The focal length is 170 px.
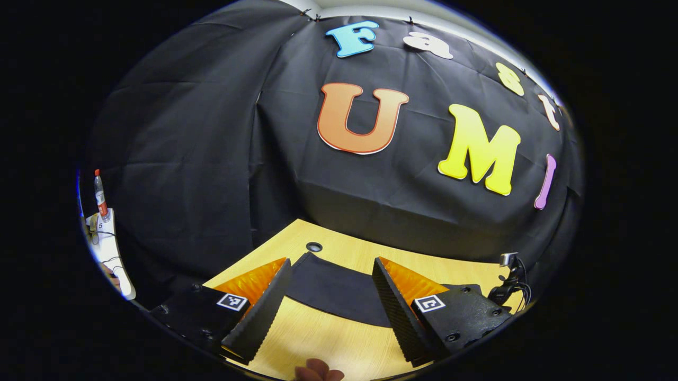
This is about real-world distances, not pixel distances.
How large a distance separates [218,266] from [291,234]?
1.763 ft

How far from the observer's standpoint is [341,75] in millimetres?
539

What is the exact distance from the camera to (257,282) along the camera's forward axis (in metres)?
0.09

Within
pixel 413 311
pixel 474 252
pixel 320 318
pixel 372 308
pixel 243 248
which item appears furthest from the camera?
pixel 243 248

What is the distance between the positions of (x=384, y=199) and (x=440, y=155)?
0.864 ft

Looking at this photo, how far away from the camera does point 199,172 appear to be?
51.4 cm

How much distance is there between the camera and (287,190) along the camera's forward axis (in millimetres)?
704

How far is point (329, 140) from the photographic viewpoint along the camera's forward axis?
1.905ft

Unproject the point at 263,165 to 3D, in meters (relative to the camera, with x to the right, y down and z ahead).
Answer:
(-0.334, -0.141, 0.697)

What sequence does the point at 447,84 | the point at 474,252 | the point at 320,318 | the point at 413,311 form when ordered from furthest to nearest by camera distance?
1. the point at 474,252
2. the point at 447,84
3. the point at 320,318
4. the point at 413,311

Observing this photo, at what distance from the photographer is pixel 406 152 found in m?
0.51

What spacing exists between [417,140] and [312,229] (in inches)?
21.12

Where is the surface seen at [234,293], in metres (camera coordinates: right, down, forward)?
(-0.066, 0.072, 0.074)

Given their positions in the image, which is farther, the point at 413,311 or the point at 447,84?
the point at 447,84

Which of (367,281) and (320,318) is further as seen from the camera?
(367,281)

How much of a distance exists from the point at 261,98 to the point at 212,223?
2.243 feet

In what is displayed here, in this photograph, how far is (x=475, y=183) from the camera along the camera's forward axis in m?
0.45

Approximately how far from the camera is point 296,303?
0.970ft

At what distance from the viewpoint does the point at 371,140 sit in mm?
536

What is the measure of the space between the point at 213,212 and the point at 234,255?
281 mm

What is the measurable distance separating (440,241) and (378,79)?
749 millimetres

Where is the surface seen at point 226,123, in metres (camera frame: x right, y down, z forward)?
(-0.467, -0.335, 0.542)

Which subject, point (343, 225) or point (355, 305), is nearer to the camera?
point (355, 305)
